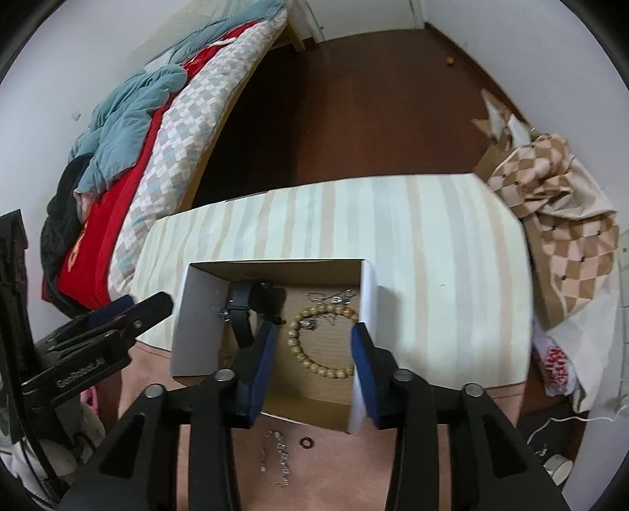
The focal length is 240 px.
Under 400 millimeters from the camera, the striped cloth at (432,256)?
yes
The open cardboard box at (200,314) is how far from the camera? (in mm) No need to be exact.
231
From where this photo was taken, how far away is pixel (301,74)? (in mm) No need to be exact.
1183
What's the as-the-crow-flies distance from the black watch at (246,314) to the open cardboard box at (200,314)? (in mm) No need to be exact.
66
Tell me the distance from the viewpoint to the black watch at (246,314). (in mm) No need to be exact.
204
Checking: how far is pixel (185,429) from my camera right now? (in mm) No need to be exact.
240
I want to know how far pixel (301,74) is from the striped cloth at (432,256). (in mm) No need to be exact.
1569
